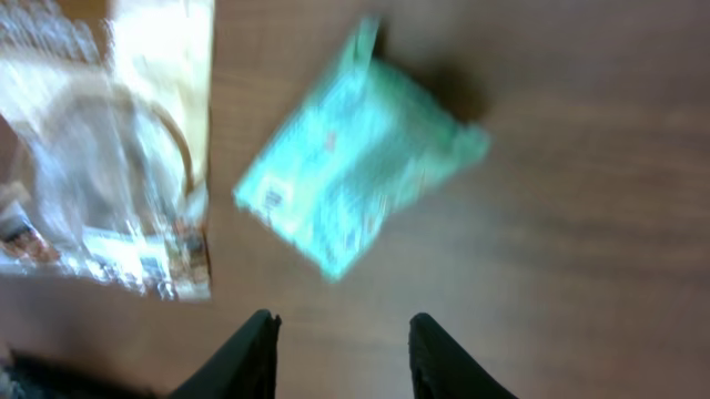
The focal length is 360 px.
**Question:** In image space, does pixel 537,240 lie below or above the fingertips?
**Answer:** Above.

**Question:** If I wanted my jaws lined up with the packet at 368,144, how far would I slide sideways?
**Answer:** 7 mm to the right.

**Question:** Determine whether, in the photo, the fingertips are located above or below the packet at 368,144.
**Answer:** Below.

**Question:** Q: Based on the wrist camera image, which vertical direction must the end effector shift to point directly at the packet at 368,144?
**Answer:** Up.

